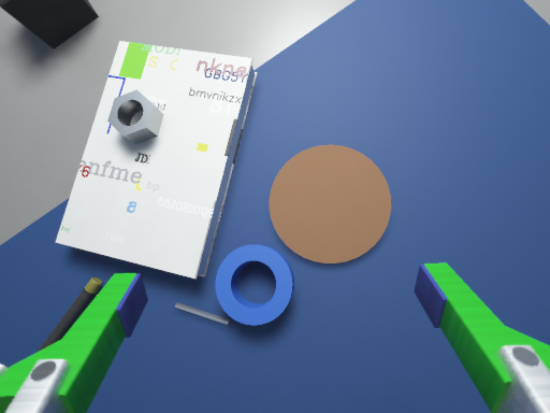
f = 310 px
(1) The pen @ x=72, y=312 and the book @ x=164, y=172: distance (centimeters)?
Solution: 12.9 cm.
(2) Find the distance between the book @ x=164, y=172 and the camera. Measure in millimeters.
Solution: 239 mm.
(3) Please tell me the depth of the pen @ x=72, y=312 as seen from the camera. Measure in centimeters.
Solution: 24.2 cm.
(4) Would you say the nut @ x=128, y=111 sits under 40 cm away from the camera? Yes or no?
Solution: Yes.
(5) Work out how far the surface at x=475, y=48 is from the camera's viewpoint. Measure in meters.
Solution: 0.242 m.
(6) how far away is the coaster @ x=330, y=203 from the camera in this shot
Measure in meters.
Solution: 0.234 m.
